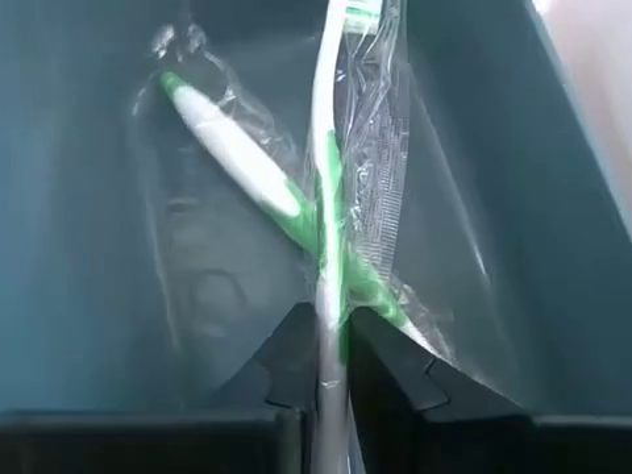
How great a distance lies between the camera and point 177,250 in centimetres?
12.8

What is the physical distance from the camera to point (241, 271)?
127 mm

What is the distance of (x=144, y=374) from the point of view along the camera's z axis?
0.112 m

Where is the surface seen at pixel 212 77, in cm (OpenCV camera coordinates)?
(-3.6, -5.5, 14.5)

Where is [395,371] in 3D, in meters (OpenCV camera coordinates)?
(0.013, 0.022, 0.069)

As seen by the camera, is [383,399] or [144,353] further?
[144,353]

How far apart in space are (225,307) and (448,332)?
66 millimetres

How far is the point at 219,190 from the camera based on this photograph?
5.29 inches

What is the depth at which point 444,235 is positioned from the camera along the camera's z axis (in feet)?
0.445

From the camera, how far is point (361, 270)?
12.6 cm

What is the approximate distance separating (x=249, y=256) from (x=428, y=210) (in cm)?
5.9

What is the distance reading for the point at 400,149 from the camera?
140mm

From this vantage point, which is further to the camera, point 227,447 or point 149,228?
point 149,228

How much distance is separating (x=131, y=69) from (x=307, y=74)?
0.059 m

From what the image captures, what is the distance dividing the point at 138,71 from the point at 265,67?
0.139ft

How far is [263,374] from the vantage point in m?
0.067

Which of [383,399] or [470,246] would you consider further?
[470,246]

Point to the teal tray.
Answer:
[45,265]
